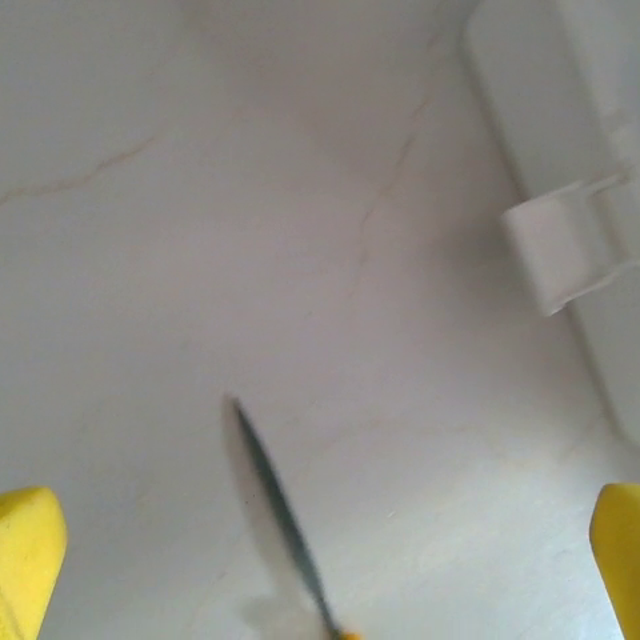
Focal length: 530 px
[request] Tapping the white latch on its right side as the camera sees it: will that move the white latch away from the thin dark metal blade?
A. yes
B. no
[reply] B.
[request] If the screen darkens row by row starting at the bottom, which of the thin dark metal blade or the white latch goes dark first?
A. the white latch
B. the thin dark metal blade
[reply] B.
[request] In the camera's view, which way, left or right, should the white latch be pushed to move it toward the gripper?
A. right
B. left
[reply] B.
[request] Zoomed in at the bottom of this image and scrolling up, which of the white latch or the thin dark metal blade comes into view first?
A. the white latch
B. the thin dark metal blade
[reply] B.
